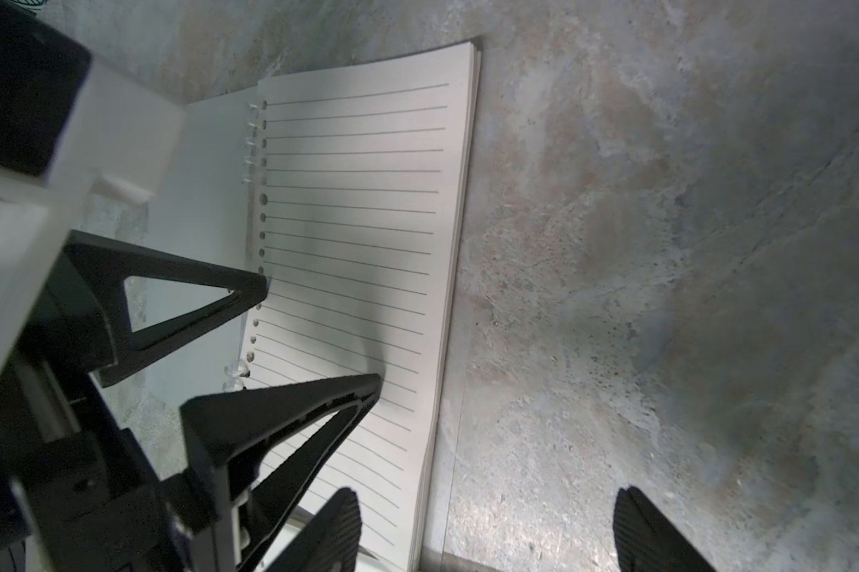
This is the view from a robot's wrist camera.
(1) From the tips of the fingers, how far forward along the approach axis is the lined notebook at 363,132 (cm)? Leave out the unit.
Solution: 13.8
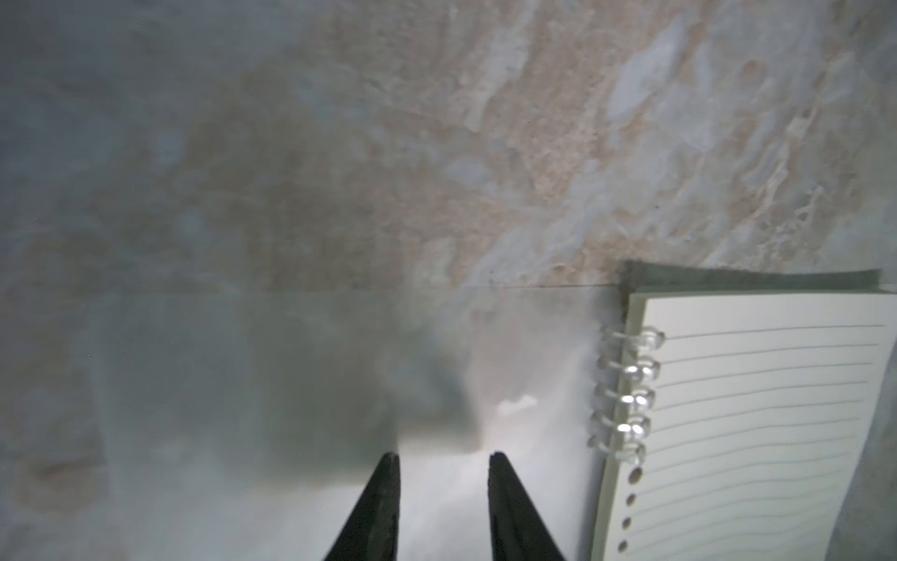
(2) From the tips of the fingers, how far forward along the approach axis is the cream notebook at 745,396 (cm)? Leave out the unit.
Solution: 3.4
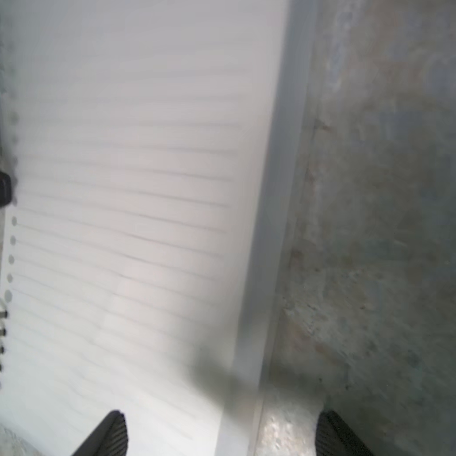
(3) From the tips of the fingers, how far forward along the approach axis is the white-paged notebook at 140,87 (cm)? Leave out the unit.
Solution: 7.3
